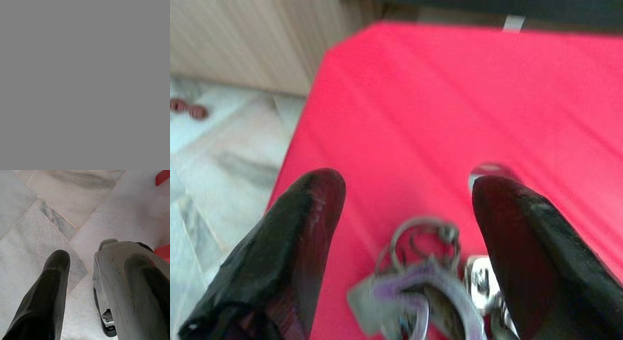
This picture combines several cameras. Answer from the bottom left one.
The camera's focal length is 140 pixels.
Camera-to-spot at [6, 241] range?
1) 6.2 cm 2) 12.9 cm 3) 27.0 cm 4) 56.4 cm
4
What is the depth value of the spot at [114, 199]?
1) 54.1 cm 2) 90.4 cm 3) 32.3 cm 4) 19.3 cm
1
How far does the camera sit from the spot at [48, 218]?
1) 55.5 cm 2) 26.7 cm
1
What's the camera depth reading for the spot at [101, 187]?
1) 452.9 cm 2) 223.7 cm 3) 54.5 cm 4) 110.4 cm
3
depth from camera for the spot at [126, 215]
1) 29.8 cm 2) 53.5 cm
2
